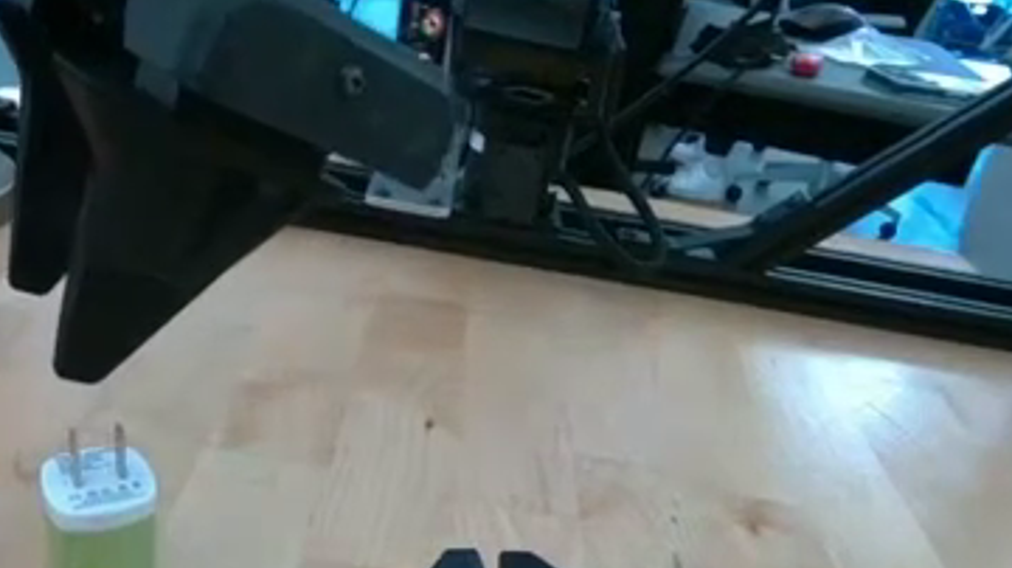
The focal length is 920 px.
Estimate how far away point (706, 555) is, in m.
0.33
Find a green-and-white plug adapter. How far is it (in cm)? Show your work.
Location: (102, 524)
Opposite edges: (45, 522), (157, 508)
Span in pixels = √((157 − 45)² + (522 − 508)²) = 113 px
Actual span ≈ 2.9 cm
Depth = focal length × actual span / span in pixels = 920 × 2.9 / 113 = 23.6 cm
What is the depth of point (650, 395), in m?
0.42
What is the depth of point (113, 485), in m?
0.26
